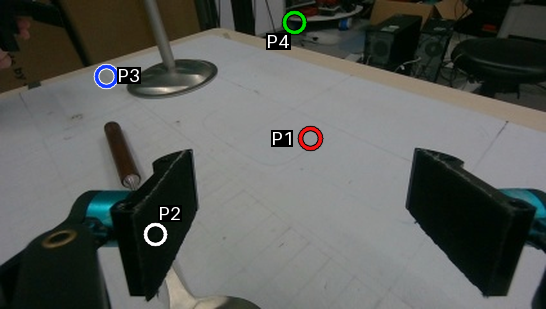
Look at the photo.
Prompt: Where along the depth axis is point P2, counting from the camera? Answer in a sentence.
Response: It's 2.7 inches away.

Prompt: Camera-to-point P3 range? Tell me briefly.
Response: Close to 19.5 inches.

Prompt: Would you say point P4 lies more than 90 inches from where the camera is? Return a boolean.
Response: true

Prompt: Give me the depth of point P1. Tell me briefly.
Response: 12.1 inches or so.

